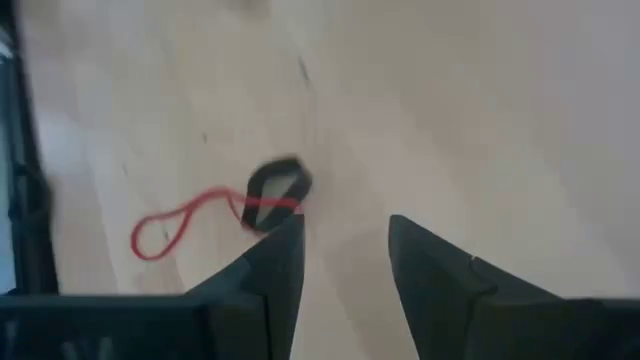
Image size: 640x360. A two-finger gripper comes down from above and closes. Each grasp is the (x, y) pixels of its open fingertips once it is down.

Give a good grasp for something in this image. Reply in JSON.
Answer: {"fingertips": [[253, 167], [302, 224]]}

